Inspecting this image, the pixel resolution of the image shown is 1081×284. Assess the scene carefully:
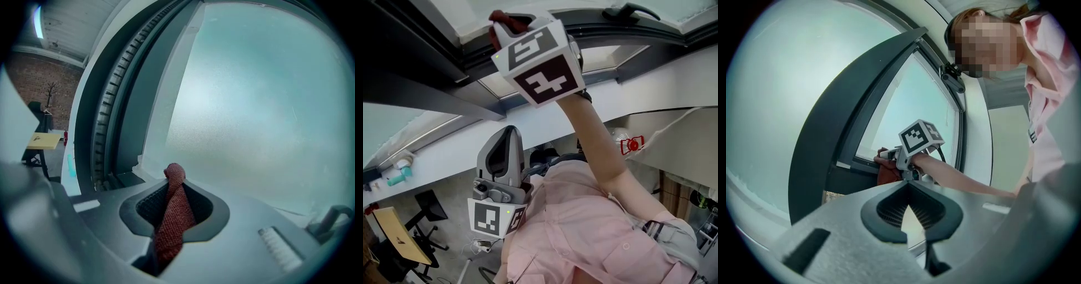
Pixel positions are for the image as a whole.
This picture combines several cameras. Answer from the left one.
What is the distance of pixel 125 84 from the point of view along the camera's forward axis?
100 millimetres

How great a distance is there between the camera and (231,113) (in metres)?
0.092

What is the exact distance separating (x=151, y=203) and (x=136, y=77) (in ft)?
0.536

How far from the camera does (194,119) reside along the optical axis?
115 millimetres

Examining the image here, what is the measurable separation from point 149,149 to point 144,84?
11.6 centimetres

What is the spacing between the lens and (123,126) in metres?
0.113

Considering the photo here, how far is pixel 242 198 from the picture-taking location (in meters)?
0.077

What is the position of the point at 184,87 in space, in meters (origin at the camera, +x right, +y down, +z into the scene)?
(0.011, -0.085, 0.124)

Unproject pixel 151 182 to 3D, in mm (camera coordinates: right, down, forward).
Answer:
(-29, 50, 87)

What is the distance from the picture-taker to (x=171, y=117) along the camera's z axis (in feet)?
0.435

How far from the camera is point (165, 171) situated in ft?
0.346

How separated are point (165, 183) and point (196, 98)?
120mm

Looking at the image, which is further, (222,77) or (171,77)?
(171,77)

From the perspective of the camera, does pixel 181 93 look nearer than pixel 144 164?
Yes

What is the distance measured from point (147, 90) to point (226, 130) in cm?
13.8

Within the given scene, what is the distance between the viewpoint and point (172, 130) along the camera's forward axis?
0.130 metres

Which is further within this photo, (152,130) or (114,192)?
(152,130)

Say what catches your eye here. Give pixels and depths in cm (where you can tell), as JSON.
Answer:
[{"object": "red cloth", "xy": [175, 173], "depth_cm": 9.8}, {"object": "frosted pane", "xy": [261, 110]}]
